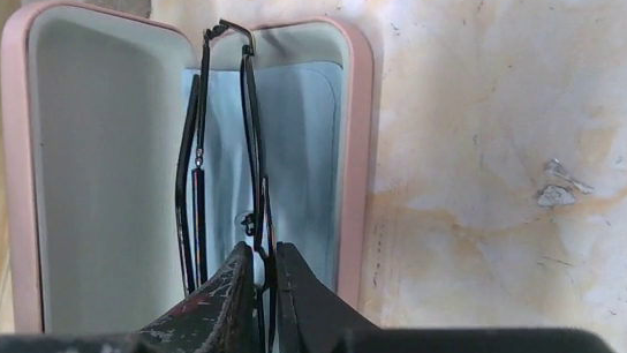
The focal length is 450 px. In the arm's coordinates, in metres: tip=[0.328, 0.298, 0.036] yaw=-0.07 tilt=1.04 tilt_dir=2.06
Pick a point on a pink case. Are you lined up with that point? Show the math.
Pink case: at (92, 76)
Where the gripper would land if it went straight down: (267, 250)
Offset right in the picture ≈ -0.029 m
Offset up in the picture ≈ 0.053 m
Picture right, in the arm's axes = (cos(yaw), sin(yaw)) = (cos(-0.07), sin(-0.07)) = (0.998, -0.070)
Picture up, in the arm's axes = (-sin(yaw), cos(yaw)) = (0.070, 0.998)
Move = offset right · picture right + offset up · picture up = -0.029 · (0.998, -0.070) + 0.053 · (0.070, 0.998) = (-0.025, 0.055) m
Target = tip + move = (0.328, 0.298) + (-0.025, 0.055) = (0.303, 0.353) m
Distance to move = √((-0.025)² + 0.055²) = 0.060 m
Lined up (within 0.02 m)? 0.060 ≥ 0.02, so no
